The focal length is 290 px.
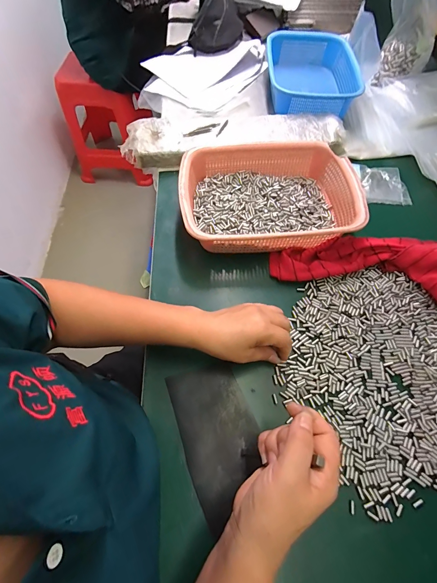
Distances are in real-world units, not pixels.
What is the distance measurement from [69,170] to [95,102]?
0.619 meters

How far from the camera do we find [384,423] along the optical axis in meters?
0.378

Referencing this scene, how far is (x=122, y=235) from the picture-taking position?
4.708ft

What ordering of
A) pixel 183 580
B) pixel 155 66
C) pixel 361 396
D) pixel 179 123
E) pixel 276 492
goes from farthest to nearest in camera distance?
pixel 155 66 → pixel 179 123 → pixel 361 396 → pixel 183 580 → pixel 276 492

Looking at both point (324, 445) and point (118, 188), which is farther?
point (118, 188)

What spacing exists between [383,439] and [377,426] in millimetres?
15

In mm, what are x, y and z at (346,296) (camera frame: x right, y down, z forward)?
(204, 8, 462)

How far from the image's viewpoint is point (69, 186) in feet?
5.165

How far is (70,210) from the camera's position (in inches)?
58.38

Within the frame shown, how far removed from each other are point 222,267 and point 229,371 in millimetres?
186

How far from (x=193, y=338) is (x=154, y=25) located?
1.223m

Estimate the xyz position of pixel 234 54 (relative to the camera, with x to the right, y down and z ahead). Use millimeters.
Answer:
(47, -693, 847)

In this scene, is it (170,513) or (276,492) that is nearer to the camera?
(276,492)

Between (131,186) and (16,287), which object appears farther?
(131,186)

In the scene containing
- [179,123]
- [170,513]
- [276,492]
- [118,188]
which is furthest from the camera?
[118,188]

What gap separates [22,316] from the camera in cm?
27.3

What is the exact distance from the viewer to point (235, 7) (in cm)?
89.4

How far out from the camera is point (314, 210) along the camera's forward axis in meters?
0.532

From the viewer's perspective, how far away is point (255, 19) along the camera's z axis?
2.973 feet

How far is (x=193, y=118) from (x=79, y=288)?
468 millimetres

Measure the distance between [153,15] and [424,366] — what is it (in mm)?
1308

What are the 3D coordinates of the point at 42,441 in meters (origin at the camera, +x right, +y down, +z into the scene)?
(-0.122, 0.103, 0.200)

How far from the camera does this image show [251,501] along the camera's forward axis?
9.27 inches
